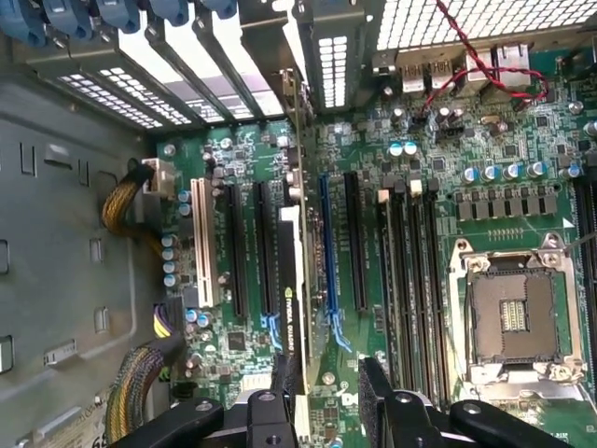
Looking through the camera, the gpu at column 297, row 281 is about 17 centimetres away.
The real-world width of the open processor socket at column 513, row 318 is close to 8 centimetres.
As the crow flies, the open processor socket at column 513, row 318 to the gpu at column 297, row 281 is 15 centimetres.
